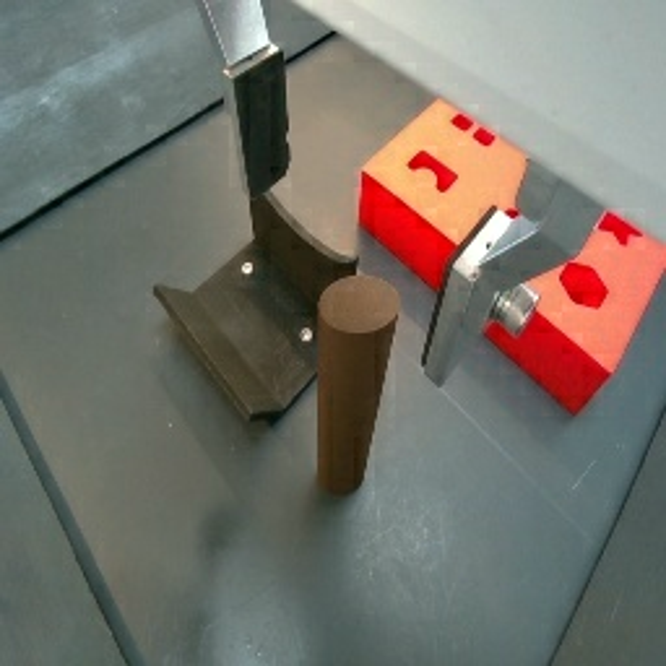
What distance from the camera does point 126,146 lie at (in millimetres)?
433

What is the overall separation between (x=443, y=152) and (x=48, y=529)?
1.246ft

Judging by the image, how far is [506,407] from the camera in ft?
1.043

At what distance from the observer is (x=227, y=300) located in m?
0.349

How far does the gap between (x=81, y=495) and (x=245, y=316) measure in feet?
0.505

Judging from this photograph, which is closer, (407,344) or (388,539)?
(388,539)

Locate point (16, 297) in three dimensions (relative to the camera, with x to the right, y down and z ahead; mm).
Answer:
(-272, -23, 355)

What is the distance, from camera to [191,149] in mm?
448

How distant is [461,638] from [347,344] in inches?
6.91

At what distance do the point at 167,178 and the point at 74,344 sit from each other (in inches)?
6.48

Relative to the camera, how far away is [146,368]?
32.7 centimetres

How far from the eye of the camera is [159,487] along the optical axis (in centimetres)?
28.6

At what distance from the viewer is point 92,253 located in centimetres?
37.9

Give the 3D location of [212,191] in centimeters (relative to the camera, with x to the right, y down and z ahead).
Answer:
(-11.7, -11.0, 41.9)

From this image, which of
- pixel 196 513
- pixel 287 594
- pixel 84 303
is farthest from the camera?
pixel 84 303

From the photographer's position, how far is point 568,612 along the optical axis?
25.6 cm

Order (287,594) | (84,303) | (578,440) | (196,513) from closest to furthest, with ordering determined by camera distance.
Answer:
(287,594) < (196,513) < (578,440) < (84,303)

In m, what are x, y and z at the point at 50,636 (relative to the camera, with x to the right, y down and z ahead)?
(-0.151, 0.125, 0.221)

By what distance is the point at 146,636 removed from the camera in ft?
0.809

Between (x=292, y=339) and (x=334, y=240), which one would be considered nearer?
(x=292, y=339)

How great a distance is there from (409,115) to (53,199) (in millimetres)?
392

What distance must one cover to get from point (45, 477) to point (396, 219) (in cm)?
31.3
